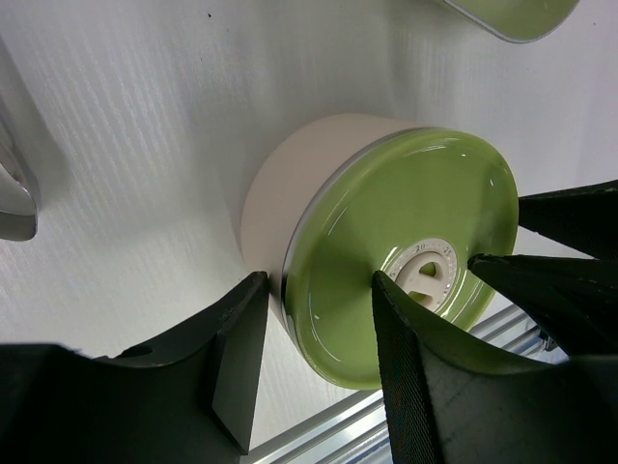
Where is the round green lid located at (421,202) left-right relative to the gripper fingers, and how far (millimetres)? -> Right 39 mm
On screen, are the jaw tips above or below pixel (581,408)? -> Above
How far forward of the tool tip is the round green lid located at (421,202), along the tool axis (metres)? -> Roughly 0.019 m
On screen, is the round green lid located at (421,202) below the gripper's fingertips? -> No
